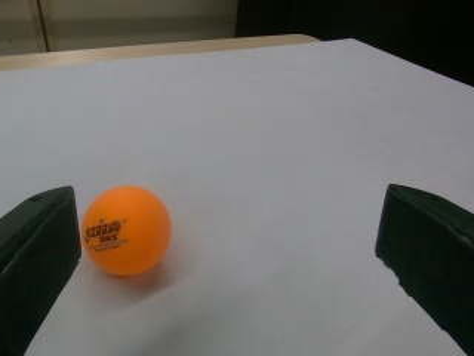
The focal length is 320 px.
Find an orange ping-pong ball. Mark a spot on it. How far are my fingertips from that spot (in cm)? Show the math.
Where the fingertips would meet: pixel (223, 199), depth: about 11.4 cm
Orange ping-pong ball: pixel (126, 223), depth: about 12.9 cm
Forward = object depth - fingertip depth = 12.9 - 11.4 = 1.5 cm
Right of the fingertips: about -3.7 cm
Down from the fingertips: about 1.1 cm
Distance = sqrt(forward^2 + right^2 + down^2) = sqrt(1.5^2 + (-3.7)^2 + 1.1^2) = 4.1 cm
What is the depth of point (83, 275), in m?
0.151
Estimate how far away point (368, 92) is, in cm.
35.4
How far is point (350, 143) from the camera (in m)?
0.268
